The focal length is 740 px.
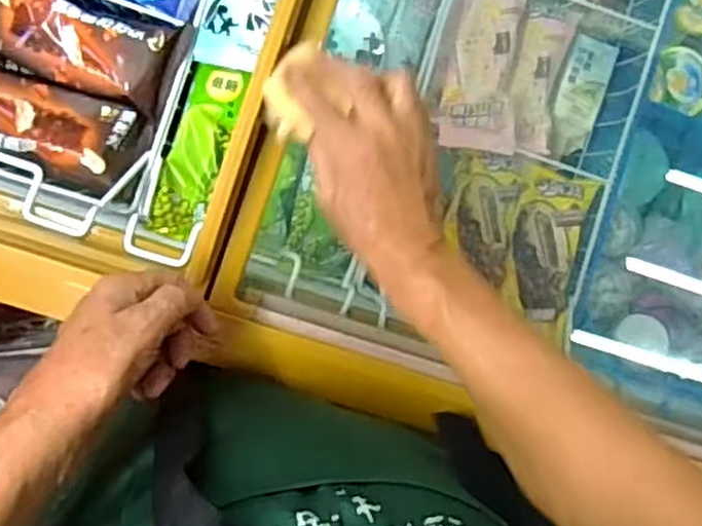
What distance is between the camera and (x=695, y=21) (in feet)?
2.421

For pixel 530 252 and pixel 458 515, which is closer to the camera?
pixel 458 515

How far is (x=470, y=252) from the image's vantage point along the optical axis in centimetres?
72.5

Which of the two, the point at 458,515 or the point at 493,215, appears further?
the point at 493,215

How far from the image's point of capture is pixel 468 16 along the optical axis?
711mm

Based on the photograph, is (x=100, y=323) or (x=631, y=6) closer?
(x=100, y=323)

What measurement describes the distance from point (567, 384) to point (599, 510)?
0.218 ft

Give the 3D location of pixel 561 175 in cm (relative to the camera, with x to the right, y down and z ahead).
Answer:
(21.8, -9.2, 74.4)

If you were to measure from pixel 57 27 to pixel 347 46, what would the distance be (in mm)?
267

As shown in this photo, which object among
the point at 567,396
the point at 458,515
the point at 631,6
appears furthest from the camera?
the point at 631,6

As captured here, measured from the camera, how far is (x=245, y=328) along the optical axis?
57.5 centimetres

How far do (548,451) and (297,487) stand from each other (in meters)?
0.138

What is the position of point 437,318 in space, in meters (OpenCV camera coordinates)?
(0.053, 0.033, 0.451)

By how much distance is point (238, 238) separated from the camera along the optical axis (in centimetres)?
55.9

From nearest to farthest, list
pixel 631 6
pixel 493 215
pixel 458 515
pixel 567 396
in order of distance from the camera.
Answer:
pixel 458 515, pixel 567 396, pixel 493 215, pixel 631 6

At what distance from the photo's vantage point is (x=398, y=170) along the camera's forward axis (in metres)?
0.466

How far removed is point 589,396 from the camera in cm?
41.4

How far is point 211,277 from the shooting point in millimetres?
561

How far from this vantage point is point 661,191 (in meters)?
0.836

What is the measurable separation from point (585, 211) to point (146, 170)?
42.4 cm

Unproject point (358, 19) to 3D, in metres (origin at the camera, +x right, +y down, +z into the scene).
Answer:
(0.008, -0.233, 0.682)

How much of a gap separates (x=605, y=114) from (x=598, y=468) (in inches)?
22.33

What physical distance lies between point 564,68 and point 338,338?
1.311 ft
